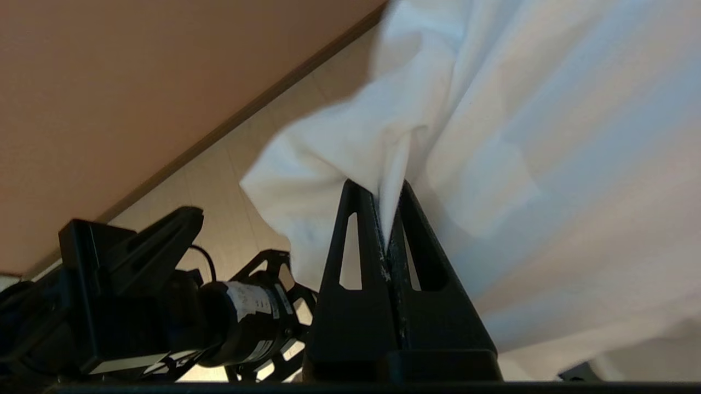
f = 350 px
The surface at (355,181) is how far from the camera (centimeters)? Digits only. 12.6
